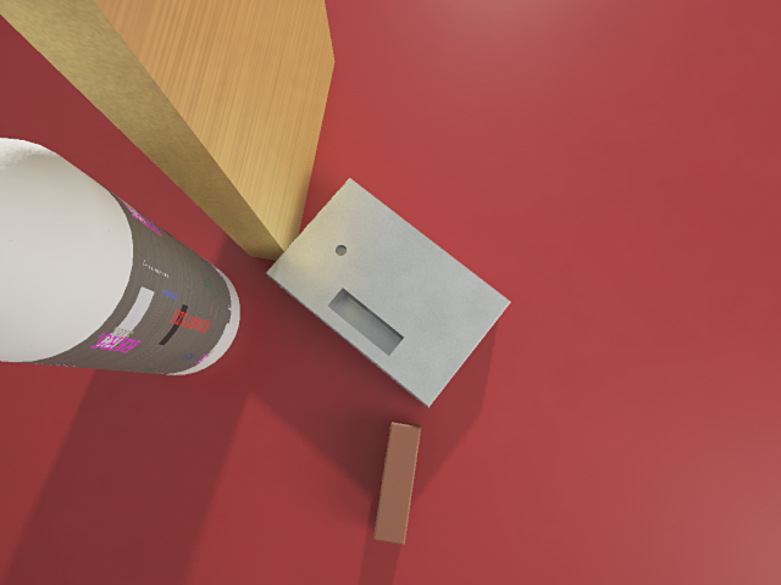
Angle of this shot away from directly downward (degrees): 11
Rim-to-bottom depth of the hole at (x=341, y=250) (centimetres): 0.5
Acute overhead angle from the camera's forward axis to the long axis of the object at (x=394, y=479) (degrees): 9
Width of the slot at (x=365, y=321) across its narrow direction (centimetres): 1.1
